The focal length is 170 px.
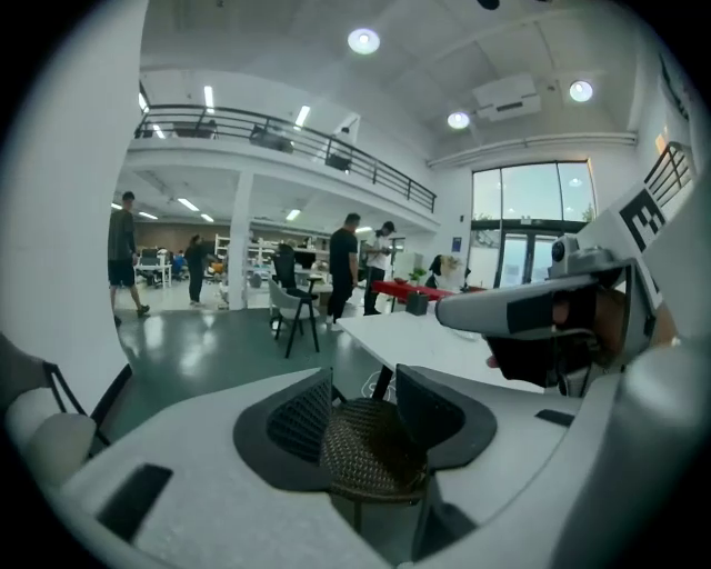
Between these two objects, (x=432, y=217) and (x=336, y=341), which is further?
(x=432, y=217)

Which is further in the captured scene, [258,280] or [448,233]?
[448,233]

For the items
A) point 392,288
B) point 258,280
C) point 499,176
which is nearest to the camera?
point 392,288

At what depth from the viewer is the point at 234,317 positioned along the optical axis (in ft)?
7.230

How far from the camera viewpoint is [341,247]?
2.036 metres

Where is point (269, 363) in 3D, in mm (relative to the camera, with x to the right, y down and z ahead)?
(-837, 740, 1359)

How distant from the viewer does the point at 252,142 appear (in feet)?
7.601

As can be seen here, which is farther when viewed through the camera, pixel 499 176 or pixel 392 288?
pixel 499 176

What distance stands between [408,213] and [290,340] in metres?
4.191

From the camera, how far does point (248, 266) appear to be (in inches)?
104.37

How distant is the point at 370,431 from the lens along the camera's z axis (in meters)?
0.549

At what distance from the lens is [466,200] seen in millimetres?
4331

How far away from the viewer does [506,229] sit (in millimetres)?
3593

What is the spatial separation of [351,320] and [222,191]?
14.683 feet

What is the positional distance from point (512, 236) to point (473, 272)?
59.27 inches

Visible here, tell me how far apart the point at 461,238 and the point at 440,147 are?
3.161m

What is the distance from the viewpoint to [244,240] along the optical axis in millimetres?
2407

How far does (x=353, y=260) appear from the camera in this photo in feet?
6.817

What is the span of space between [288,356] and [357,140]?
15.701 ft

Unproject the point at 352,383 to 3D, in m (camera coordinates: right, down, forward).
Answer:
(-0.061, 0.830, 1.273)

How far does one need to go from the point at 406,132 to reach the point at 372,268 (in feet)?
14.182

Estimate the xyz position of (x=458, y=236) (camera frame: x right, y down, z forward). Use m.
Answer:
(2.993, -1.464, 4.607)

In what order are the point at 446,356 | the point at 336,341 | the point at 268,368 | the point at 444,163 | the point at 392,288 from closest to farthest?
the point at 446,356
the point at 268,368
the point at 336,341
the point at 392,288
the point at 444,163
